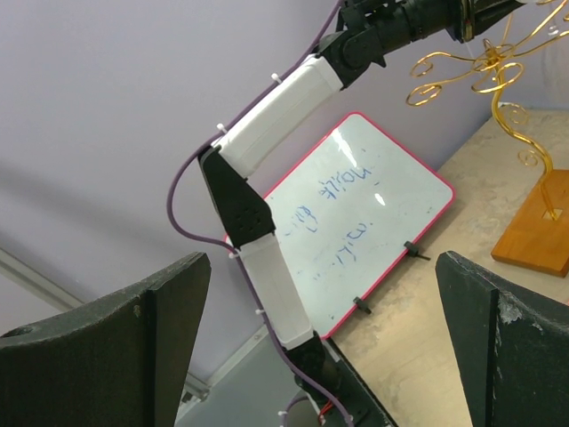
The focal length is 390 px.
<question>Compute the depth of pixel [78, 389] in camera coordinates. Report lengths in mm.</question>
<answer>Looks like 76 millimeters.</answer>
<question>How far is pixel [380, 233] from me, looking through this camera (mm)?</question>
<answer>It's about 773 millimeters away.</answer>
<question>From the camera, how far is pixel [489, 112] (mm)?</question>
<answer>992 millimeters or so.</answer>
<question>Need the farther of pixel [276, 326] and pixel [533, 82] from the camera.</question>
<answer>Pixel [533, 82].</answer>
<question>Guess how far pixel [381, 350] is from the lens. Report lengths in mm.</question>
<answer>Its depth is about 670 millimeters.</answer>
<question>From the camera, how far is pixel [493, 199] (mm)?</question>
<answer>Estimated at 735 millimeters.</answer>
